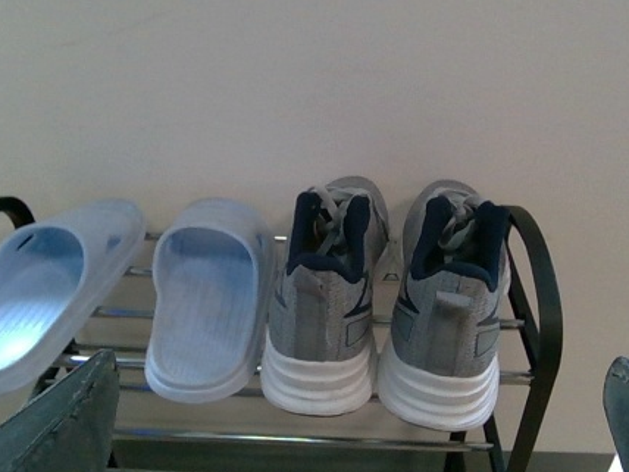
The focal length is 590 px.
The left/right gap between the gripper fingers and the sneaker at (319, 365) measures 0.2 inches left.
